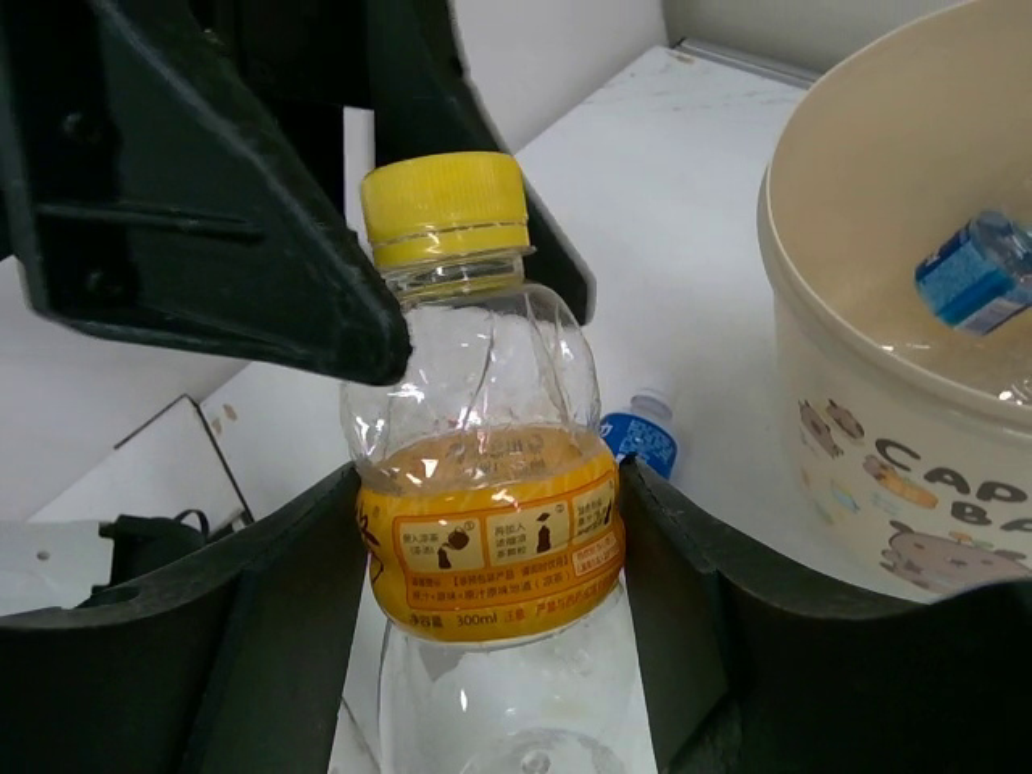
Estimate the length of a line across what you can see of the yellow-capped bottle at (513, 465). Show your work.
Physical size ≈ 4.8 cm
Opposite edges: (363, 484), (609, 454)
Size in the image = sqrt((609 - 363)^2 + (484 - 454)^2) = 248 px
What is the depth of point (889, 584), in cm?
38.3
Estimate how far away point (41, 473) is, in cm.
65.5
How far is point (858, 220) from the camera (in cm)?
35.0
